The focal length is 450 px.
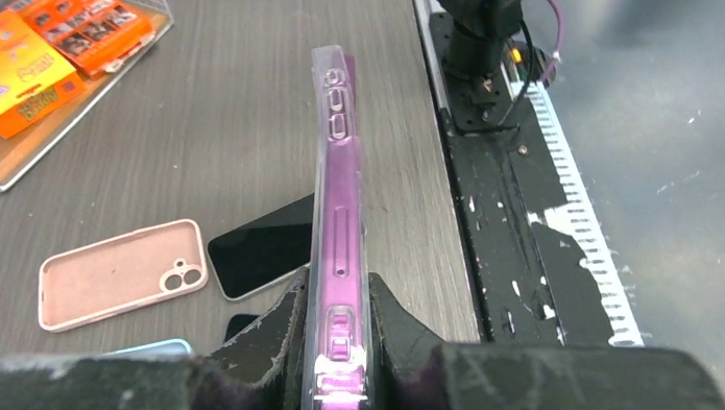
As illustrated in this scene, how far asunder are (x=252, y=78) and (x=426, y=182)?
251 mm

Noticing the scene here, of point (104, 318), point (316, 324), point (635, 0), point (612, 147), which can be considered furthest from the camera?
point (635, 0)

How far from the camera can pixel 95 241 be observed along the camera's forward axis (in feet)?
1.43

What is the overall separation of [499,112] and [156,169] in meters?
0.38

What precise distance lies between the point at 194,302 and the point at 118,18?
0.38m

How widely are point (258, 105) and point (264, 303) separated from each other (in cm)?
24.3

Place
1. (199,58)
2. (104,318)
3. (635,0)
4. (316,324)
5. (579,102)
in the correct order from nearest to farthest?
1. (316,324)
2. (104,318)
3. (579,102)
4. (199,58)
5. (635,0)

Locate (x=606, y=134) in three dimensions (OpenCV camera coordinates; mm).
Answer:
(269, -78, 506)

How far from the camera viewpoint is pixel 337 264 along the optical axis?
0.09 metres

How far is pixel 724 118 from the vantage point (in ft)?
1.70

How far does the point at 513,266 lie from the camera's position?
16.73 inches

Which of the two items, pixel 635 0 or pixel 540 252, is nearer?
pixel 540 252

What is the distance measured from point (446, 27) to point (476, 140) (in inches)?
6.81

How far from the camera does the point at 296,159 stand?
0.49m

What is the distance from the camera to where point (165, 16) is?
59.8 centimetres

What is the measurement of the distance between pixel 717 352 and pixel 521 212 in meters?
0.20

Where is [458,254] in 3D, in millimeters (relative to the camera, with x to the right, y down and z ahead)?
(91, 47, 432)

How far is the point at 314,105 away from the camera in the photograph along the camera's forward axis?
530 millimetres

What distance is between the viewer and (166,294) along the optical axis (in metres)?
0.40

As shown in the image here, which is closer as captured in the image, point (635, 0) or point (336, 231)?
point (336, 231)

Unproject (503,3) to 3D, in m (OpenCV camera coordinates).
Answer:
(0.132, -0.189, 0.434)

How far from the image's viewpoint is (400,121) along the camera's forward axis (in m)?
0.52

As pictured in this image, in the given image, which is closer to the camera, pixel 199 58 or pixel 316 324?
pixel 316 324
